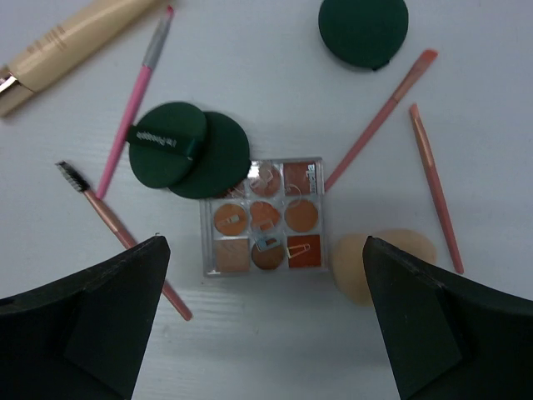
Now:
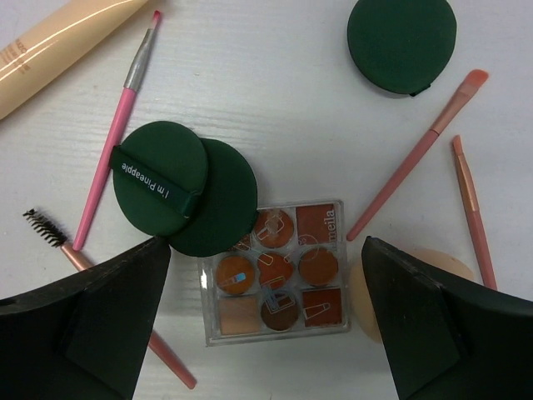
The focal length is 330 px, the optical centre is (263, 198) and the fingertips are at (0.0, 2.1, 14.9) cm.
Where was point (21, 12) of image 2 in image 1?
[60, 7]
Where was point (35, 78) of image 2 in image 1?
[70, 55]
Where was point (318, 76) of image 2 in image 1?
[297, 56]
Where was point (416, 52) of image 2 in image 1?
[376, 34]
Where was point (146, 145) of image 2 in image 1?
[158, 116]
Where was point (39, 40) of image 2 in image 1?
[75, 24]
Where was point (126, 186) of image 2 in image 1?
[138, 151]
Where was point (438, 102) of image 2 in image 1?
[396, 76]
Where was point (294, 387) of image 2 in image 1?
[279, 322]
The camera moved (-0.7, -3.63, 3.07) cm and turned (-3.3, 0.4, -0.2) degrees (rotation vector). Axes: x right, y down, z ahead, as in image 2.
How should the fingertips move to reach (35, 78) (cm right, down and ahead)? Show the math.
Same point in image 1: (70, 55)
Lens distortion: small
Without the rotation = (70, 55) rotated by (3.3, -0.4, 0.2) degrees = (62, 30)
Parallax in y = 30 − 78 = -48 px
Pixels from centre = 30 − 198 = -168 px
Depth = (focal length × move down − pixels from centre × move ahead) / parallax = (330 × (-3.63) − (-168) × 3.07) / (-48) = (-1197.9 − (-515.76)) / (-48) = -682.14 / (-48) = 14.2 cm
Right of the camera ≈ -10.0 cm
Down from the camera ≈ -5.3 cm
From the fingertips = (right, down, depth) − fingertips = (-10.0, -5.3, 14.2) − (0.0, 2.1, 14.9) = (-10.0, -7.4, -0.7) cm
Between the fingers? no
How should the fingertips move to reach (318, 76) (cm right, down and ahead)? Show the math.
Same point in image 1: (297, 56)
Lens distortion: small
Without the rotation = (297, 56) rotated by (3.3, -0.4, 0.2) degrees = (296, 33)
Parallax in y = 33 − 76 = -43 px
Pixels from centre = 33 − 198 = -165 px
Depth = (focal length × move down − pixels from centre × move ahead) / parallax = (330 × (-3.63) − (-165) × 3.07) / (-43) = (-1197.9 − (-506.55)) / (-43) = -691.35 / (-43) = 16.1 cm
Right of the camera = (x − centre x) × depth / focal length = (318 − 263) × 16.1 / 330 = 2.7 cm
Down from the camera = (y − centre y) × depth / focal length = (76 − 198) × 16.1 / 330 = -6.0 cm
From the fingertips = (right, down, depth) − fingertips = (2.7, -6.0, 16.1) − (0.0, 2.1, 14.9) = (2.7, -8.1, 1.2) cm
Between the fingers? no
